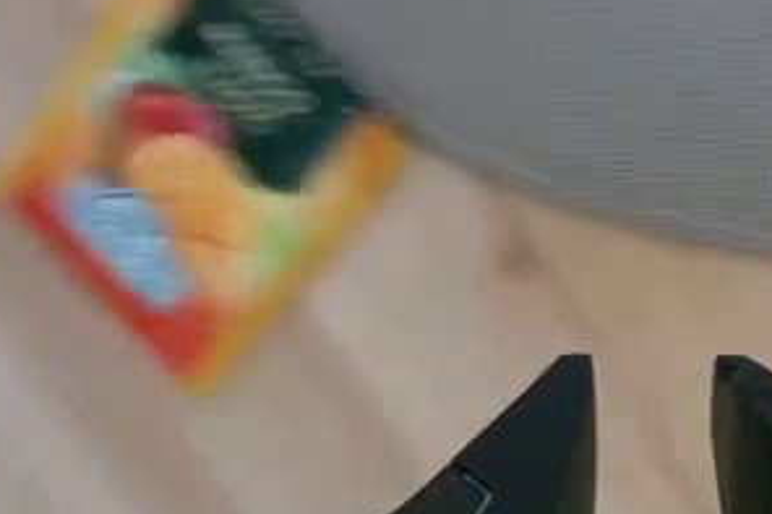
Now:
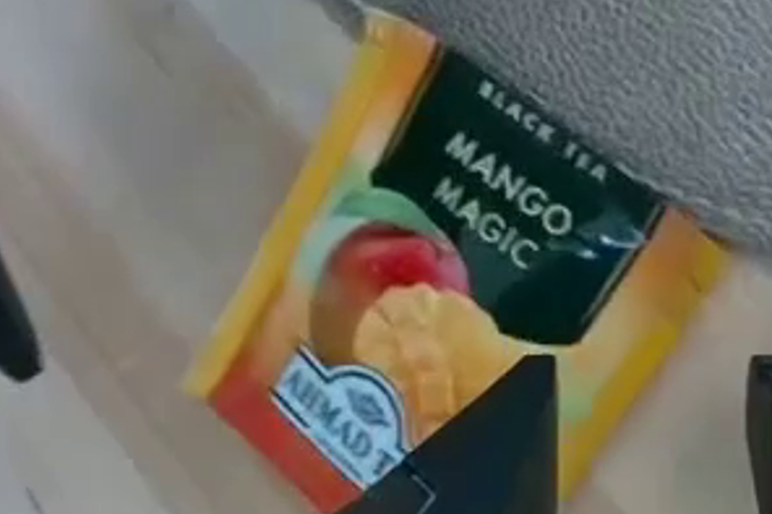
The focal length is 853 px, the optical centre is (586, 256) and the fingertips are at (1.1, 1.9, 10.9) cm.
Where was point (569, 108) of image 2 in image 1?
[302, 14]
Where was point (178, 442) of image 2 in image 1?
out of view
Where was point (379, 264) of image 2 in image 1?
[151, 113]
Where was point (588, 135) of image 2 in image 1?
[315, 38]
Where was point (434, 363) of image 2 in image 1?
[192, 196]
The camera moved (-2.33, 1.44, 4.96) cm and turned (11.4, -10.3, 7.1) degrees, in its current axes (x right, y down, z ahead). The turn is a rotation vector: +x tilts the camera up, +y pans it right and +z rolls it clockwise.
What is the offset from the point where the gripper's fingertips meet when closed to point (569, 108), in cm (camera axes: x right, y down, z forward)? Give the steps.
Match in image 1: (302, 14)
Lens distortion: small
With the camera's turn undone = (302, 14) rotated by (-11.4, 10.3, -7.1) degrees = (455, 221)
Parallax in x = 455 − 569 = -114 px
Pixels from centre = 455 − 586 = -131 px
Depth = (focal length × move right − pixels from centre × move ahead) / parallax = (853 × (-2.33) − (-131) × 4.96) / (-114) = (-1987.49 − (-649.76)) / (-114) = -1337.73 / (-114) = 11.7 cm
Right of the camera = (x − centre x) × depth / focal length = (569 − 586) × 11.7 / 853 = -0.2 cm
Down from the camera = (y − centre y) × depth / focal length = (108 − 256) × 11.7 / 853 = -2.0 cm
From the fingertips = (right, down, depth) − fingertips = (-0.2, -2.0, 11.7) − (1.1, 1.9, 10.9) = (-1.3, -3.9, 0.8) cm
Between the fingers? no
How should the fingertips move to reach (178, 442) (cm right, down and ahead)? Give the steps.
Match in image 1: out of view, so can't triangulate
Depth by eye ≈ 15.3 cm
Right of the camera = (x − centre x) × depth / focal length = (178 − 586) × 15.3 / 853 = -7.3 cm
Down from the camera = (y − centre y) × depth / focal length = (442 − 256) × 15.3 / 853 = 3.3 cm
From the fingertips = (right, down, depth) − fingertips = (-7.3, 3.3, 15.3) − (1.1, 1.9, 10.9) = (-8.4, 1.4, 4.4) cm
Between the fingers? no
